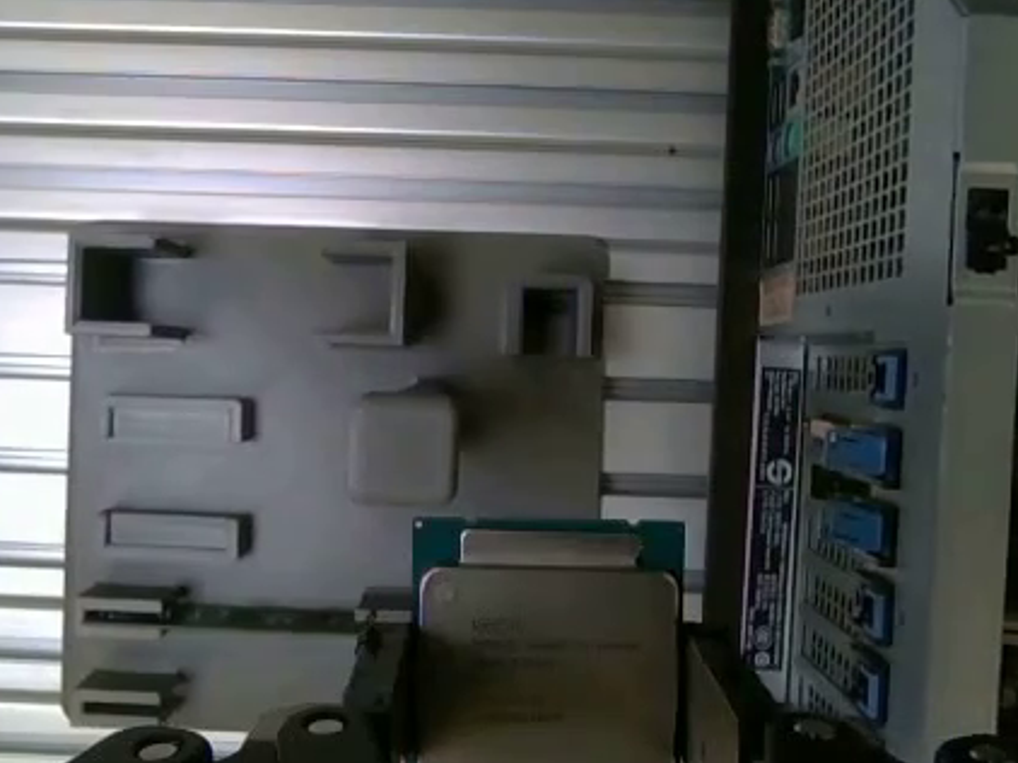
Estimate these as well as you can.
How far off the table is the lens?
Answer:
Around 39.2 cm.
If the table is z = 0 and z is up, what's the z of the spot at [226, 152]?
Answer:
Around 0.0 cm.
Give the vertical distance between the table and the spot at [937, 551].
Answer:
Around 16.7 cm.
